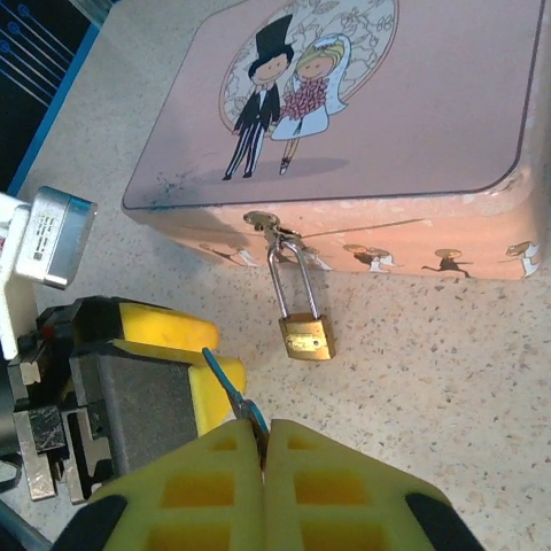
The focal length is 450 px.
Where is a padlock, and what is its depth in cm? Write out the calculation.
Pixel: (305, 332)
Edge pixels: (279, 238), (314, 359)
Size in the image = sqrt((314 - 279)^2 + (359 - 238)^2) = 126 px
True size ≈ 7.3 cm
Distance from the camera = focal length * true size / size in the image = 450 * 7.3 / 126 = 26.1 cm
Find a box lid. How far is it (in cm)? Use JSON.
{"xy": [402, 94], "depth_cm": 20.5}
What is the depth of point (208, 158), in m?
0.270
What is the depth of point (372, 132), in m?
0.206
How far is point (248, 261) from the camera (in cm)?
32.1
